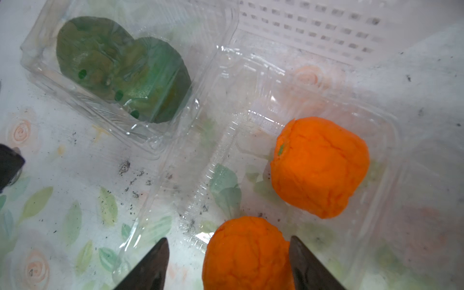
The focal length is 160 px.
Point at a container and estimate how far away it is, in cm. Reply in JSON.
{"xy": [255, 98], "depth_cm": 16.9}
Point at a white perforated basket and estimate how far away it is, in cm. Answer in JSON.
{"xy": [353, 31], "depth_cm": 11.1}
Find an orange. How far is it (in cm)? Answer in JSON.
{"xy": [319, 164], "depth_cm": 10.7}
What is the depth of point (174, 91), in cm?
14.9
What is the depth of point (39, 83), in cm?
23.1
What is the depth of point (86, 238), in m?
0.18
